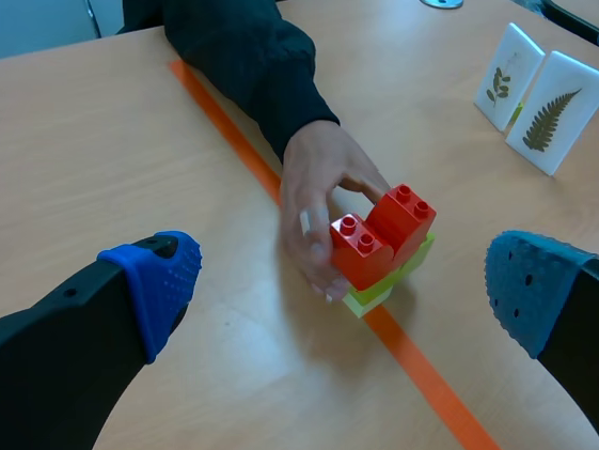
**Question:** Next: overall length of the fern card at <551, 112>.
1. 4 inches
2. 7 inches
**Answer:** 1

**Question:** In three-dimensional space, how far apart are the fern card at <551, 112> and the sprig card at <501, 77>?
1. 8 inches
2. 3 inches
3. 5 inches
4. 14 inches
**Answer:** 2

**Question:** Give the depth of the sprig card at <501, 77> relative to the camera.
1. 29 inches
2. 8 inches
3. 12 inches
4. 19 inches
**Answer:** 4

